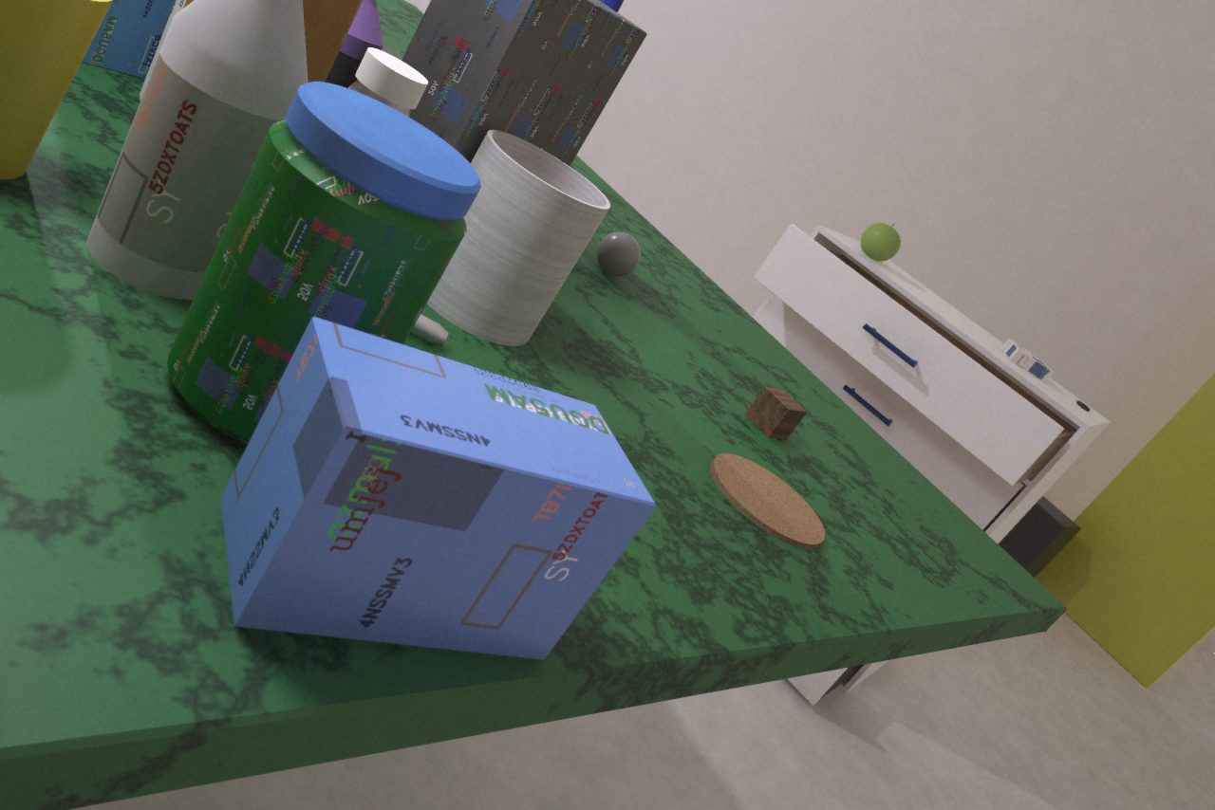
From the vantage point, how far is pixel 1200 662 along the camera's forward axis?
3.718m

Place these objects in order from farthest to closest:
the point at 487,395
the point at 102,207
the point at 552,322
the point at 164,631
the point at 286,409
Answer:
1. the point at 552,322
2. the point at 102,207
3. the point at 487,395
4. the point at 286,409
5. the point at 164,631

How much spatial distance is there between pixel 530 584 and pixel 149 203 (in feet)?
0.772

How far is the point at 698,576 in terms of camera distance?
0.488 m

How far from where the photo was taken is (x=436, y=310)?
1.910 feet

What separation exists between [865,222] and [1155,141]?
923mm

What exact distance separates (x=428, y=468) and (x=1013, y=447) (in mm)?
1536

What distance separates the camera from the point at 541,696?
14.26 inches

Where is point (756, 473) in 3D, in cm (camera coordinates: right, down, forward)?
(10.1, 4.7, 64.5)

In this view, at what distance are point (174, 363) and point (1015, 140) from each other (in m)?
3.044

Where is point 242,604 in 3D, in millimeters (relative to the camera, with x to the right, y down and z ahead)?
(-112, 62, 293)

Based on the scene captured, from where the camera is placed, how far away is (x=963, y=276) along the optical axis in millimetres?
3132

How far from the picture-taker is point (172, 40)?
38.6 centimetres

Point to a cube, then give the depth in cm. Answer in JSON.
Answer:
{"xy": [775, 413], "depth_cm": 73.3}

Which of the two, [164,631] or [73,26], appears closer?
[164,631]

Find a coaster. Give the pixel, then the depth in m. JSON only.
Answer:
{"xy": [767, 501], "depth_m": 0.615}

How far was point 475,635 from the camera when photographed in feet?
1.113

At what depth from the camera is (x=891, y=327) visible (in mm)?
1740
